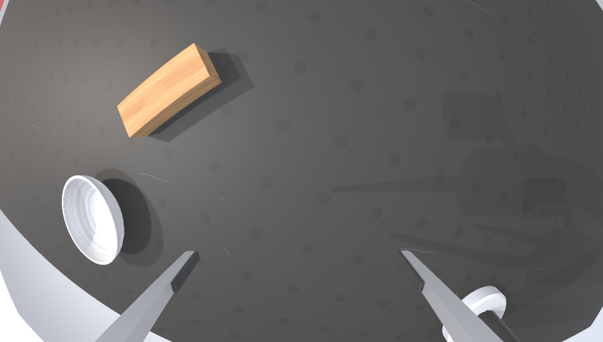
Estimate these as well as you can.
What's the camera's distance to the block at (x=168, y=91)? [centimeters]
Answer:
15.3 cm
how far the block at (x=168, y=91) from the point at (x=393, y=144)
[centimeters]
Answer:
17.7 cm
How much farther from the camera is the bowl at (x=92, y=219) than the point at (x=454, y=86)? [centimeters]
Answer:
2.6 cm
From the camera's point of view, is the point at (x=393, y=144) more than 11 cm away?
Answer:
Yes
